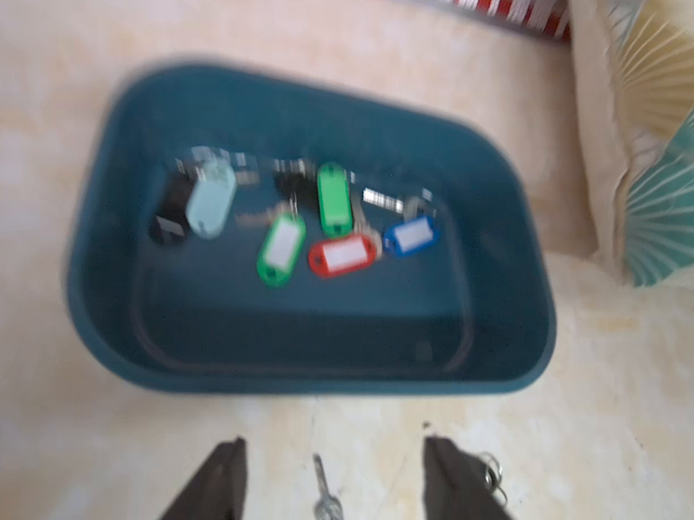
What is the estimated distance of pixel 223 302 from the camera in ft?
0.729

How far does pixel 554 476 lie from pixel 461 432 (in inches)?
2.83

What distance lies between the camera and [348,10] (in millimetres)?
364

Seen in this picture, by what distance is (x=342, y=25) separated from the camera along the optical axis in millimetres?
352

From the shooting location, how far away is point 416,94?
0.353 m

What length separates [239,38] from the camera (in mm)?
302

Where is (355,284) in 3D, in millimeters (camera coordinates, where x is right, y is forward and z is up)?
(6, 258, -15)

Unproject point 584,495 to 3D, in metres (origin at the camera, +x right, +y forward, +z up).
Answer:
(0.157, 0.263, -0.145)

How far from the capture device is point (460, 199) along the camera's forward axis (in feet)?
0.959

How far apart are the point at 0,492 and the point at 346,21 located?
1.298ft

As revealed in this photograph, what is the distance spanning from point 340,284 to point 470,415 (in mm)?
116

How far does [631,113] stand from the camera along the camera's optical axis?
0.949 ft

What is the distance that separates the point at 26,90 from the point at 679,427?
52.2cm

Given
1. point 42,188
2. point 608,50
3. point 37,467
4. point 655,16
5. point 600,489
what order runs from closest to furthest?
point 37,467 → point 42,188 → point 600,489 → point 655,16 → point 608,50

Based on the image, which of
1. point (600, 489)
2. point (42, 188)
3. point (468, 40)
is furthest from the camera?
point (468, 40)

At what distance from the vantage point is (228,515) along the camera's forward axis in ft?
0.310

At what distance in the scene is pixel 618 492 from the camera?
27.3cm

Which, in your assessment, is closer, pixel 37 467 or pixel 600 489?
pixel 37 467

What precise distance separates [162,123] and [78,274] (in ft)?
0.346

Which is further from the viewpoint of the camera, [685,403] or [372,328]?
[685,403]

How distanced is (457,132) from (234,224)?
16.1 cm

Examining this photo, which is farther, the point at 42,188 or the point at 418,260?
the point at 418,260

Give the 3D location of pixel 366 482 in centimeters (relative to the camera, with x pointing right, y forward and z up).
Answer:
(1.1, 21.8, -11.6)
